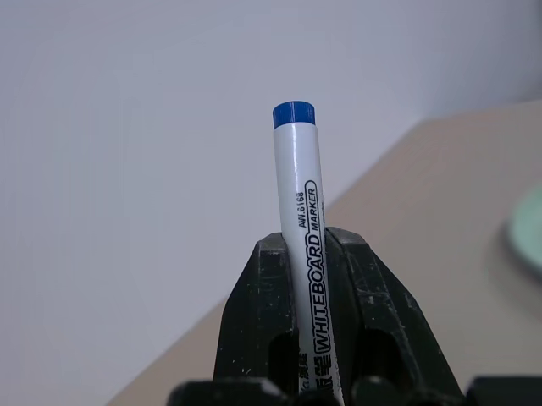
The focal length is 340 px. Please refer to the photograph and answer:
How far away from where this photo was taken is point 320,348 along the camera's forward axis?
8.5cm

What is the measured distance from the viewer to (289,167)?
0.097 metres

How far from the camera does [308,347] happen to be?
85 millimetres

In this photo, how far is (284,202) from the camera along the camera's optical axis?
3.79 inches

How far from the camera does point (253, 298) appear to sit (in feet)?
0.221

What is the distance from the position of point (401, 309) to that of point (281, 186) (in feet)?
0.157

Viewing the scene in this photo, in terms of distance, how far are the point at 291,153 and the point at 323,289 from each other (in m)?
0.039

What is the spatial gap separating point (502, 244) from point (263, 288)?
1.223ft

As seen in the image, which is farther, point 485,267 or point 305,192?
point 485,267

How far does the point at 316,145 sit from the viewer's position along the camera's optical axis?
100 millimetres

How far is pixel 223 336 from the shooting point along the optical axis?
64 mm

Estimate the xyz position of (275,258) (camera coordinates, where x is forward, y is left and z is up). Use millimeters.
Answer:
(76, -1, -12)

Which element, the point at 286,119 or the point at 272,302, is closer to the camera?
the point at 272,302

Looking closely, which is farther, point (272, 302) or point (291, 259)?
point (291, 259)

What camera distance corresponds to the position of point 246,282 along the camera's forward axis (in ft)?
0.238

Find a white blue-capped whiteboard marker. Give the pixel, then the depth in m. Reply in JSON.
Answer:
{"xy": [298, 212], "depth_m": 0.094}

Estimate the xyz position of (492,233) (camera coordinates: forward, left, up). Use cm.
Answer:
(36.7, -24.5, -3.1)

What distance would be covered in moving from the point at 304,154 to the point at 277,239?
0.026 m
